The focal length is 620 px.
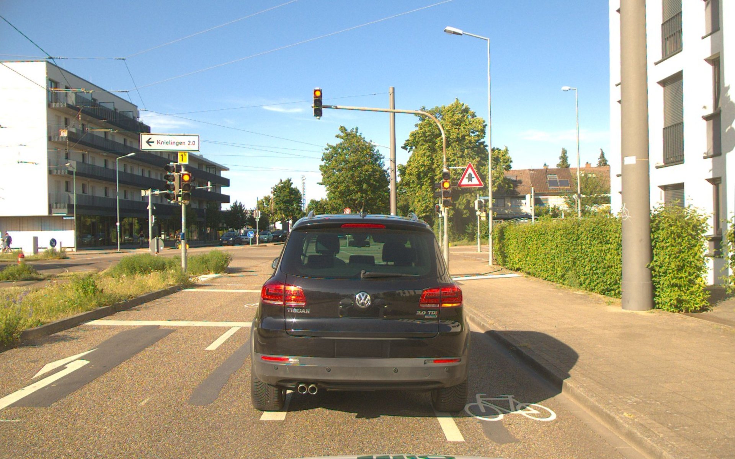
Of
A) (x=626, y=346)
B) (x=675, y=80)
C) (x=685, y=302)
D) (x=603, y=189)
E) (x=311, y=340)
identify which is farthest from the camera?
(x=603, y=189)

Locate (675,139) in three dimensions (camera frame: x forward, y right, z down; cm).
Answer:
(1729, 843, -230)

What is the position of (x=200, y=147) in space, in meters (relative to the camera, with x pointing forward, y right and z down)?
(19.40, -5.45, -2.35)

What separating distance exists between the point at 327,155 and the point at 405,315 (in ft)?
211

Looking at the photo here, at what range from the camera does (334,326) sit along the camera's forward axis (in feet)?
15.1

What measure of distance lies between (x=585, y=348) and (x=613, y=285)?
19.0 feet

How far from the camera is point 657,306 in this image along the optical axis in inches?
441

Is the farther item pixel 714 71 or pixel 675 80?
pixel 675 80

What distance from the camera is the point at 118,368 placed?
6750 millimetres

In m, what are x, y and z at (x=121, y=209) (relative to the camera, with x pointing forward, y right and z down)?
(66.90, -27.25, -1.74)

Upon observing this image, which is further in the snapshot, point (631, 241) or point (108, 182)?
point (108, 182)

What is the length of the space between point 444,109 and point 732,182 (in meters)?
39.2

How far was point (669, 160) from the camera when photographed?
1763 cm

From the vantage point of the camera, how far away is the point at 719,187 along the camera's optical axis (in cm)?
1530

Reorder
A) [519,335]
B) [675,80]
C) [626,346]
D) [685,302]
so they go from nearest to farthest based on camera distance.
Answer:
1. [626,346]
2. [519,335]
3. [685,302]
4. [675,80]

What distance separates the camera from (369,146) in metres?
66.7

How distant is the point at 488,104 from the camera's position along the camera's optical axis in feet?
77.4

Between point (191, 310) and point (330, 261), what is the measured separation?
7.66 metres

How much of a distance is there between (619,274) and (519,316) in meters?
3.23

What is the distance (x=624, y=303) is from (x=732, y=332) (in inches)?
125

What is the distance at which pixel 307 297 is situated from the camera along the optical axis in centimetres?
470

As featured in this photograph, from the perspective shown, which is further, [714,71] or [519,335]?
[714,71]

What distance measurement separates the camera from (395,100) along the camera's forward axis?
51.9 metres
